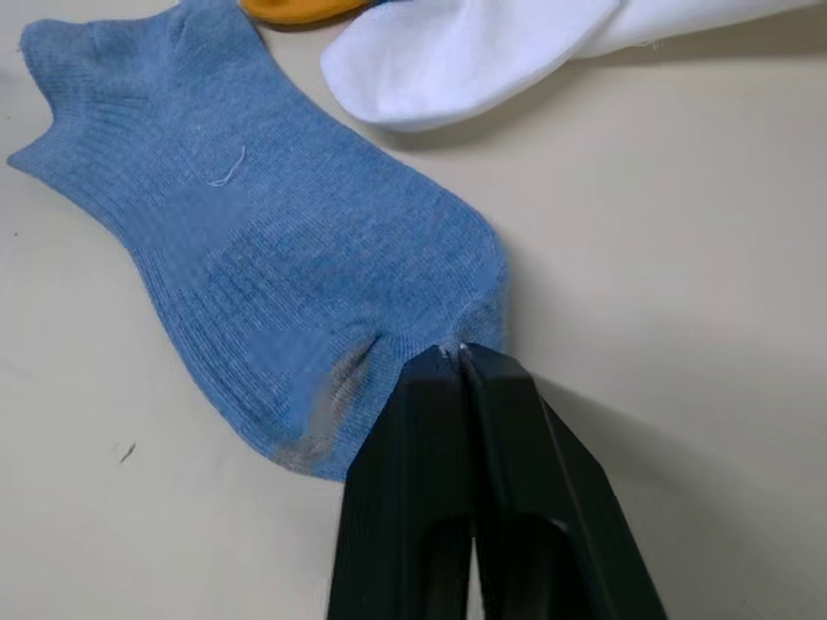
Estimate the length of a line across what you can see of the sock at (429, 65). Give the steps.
Real size: about 7.2 cm
Opposite edges: (322, 65), (560, 65)
Apparent size = 560 - 322 = 238 px
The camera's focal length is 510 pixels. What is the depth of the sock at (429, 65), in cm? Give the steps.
Distance from the camera = focal length * real size / apparent size = 510 * 7.2 / 238 = 15.4 cm
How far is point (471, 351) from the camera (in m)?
0.088
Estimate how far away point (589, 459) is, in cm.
6.6
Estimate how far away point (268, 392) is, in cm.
11.6
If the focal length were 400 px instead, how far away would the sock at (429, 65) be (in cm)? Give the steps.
Distance from the camera = focal length * real size / apparent size = 400 * 7.2 / 238 = 12.1 cm
